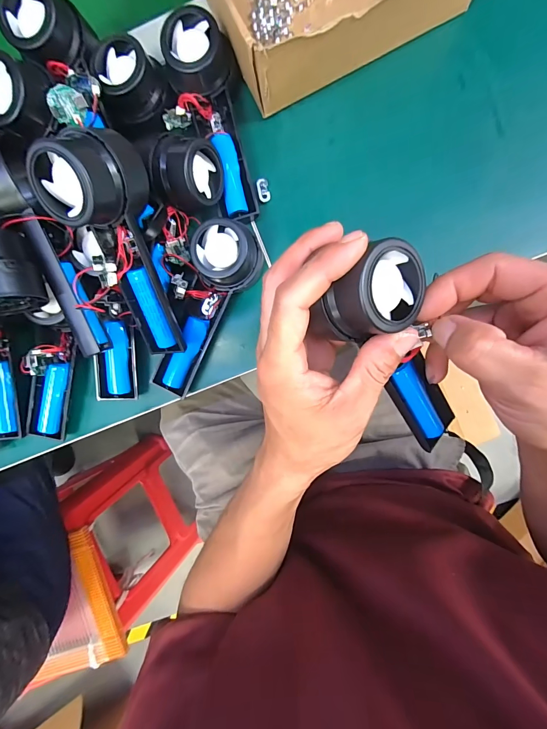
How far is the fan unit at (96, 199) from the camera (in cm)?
24.9
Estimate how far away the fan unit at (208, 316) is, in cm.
29.4
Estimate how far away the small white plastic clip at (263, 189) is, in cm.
30.8
